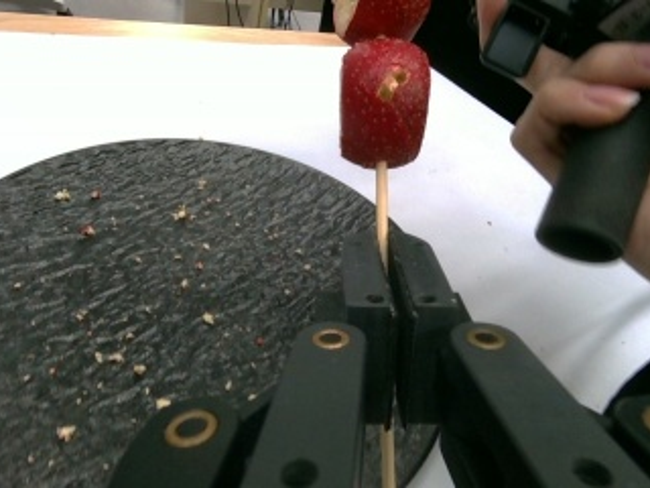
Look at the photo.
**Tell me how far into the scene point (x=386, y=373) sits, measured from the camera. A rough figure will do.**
3 inches from the camera.

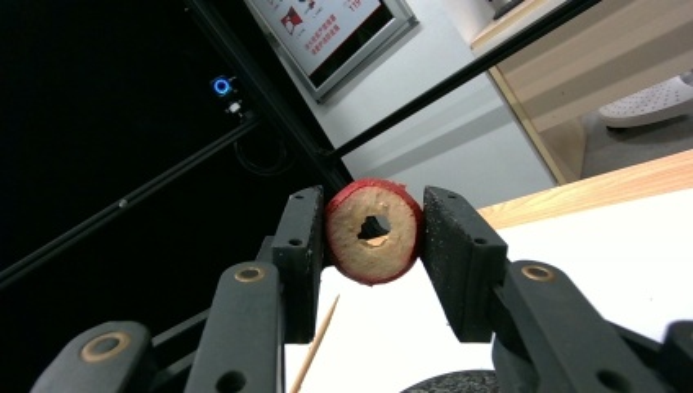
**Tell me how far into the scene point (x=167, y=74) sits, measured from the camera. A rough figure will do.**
56 inches from the camera.

